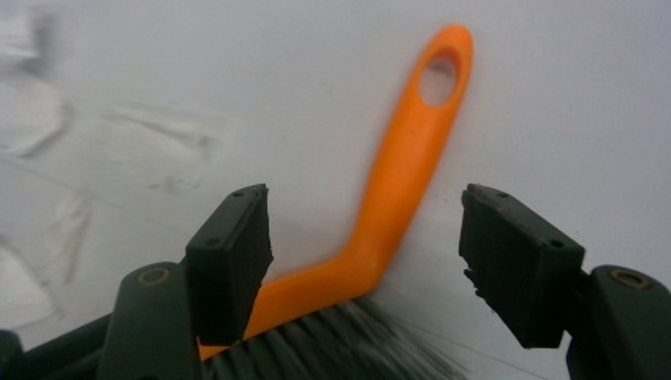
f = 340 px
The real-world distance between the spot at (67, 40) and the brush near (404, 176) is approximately 17.5 centimetres.
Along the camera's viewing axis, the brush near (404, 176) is 13.8 centimetres out.
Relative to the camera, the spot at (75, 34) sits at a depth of 16.6 centimetres.
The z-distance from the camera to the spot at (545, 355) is 14.1 centimetres.
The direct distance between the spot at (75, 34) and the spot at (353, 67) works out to 13.7 centimetres.
